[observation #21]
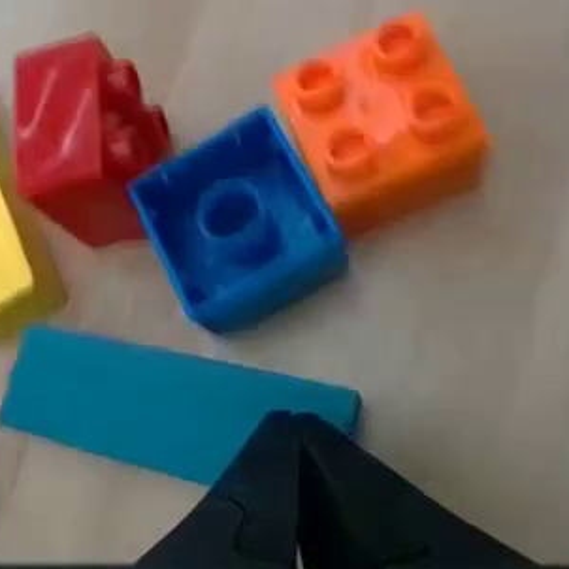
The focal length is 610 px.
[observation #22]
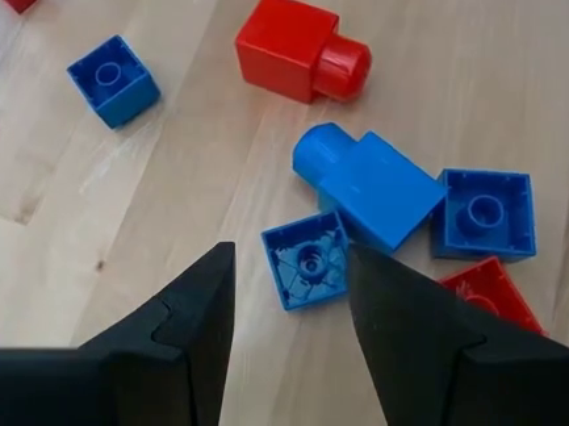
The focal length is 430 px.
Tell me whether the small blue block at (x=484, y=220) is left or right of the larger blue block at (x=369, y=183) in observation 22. right
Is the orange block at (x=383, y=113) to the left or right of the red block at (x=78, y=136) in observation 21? right
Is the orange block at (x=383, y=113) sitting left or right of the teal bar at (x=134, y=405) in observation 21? right
